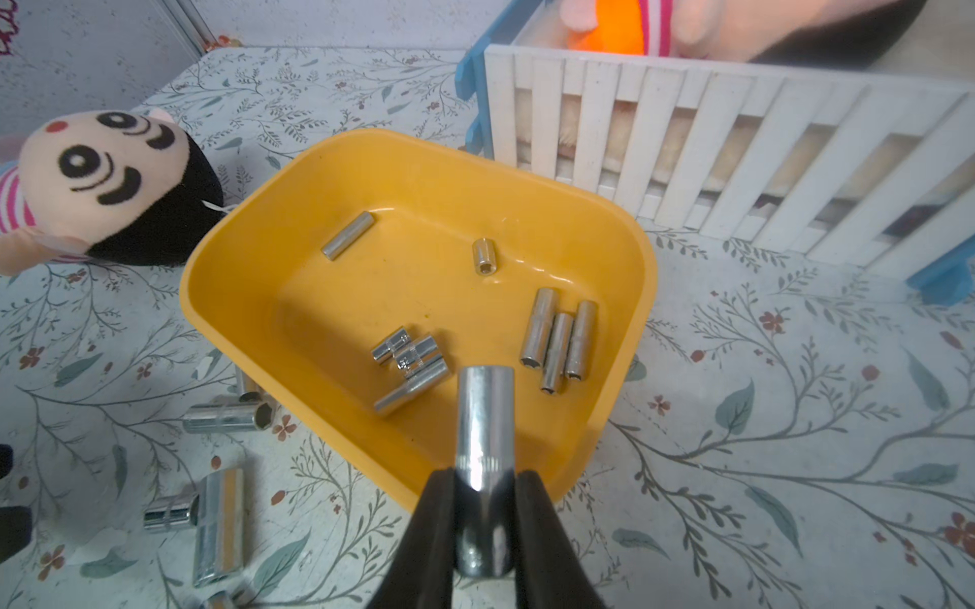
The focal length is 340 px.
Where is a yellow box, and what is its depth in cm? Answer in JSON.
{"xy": [296, 313], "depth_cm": 25.1}
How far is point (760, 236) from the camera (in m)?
0.225
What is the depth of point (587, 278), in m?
0.223
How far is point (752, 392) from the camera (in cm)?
18.7
